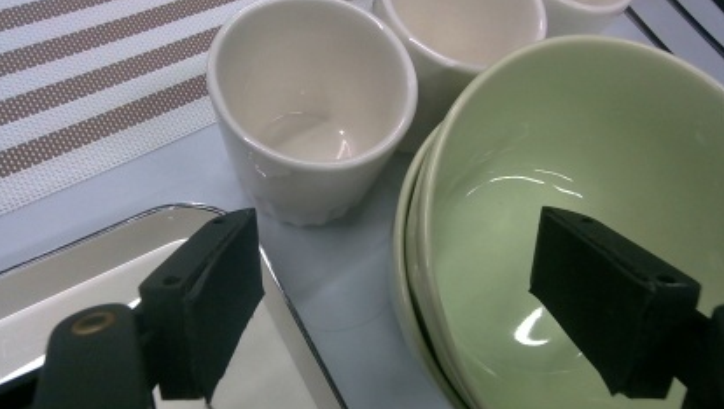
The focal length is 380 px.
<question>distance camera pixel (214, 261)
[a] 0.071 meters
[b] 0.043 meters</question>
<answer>[a] 0.071 meters</answer>
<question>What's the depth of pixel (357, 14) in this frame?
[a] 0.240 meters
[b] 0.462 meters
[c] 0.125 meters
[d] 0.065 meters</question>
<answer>[c] 0.125 meters</answer>
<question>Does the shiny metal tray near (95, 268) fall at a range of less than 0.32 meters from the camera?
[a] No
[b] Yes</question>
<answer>[b] Yes</answer>
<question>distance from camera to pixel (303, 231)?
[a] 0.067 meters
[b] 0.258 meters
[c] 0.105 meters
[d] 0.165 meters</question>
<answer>[d] 0.165 meters</answer>
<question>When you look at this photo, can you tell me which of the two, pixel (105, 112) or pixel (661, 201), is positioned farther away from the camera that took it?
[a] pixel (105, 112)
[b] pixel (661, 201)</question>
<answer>[a] pixel (105, 112)</answer>
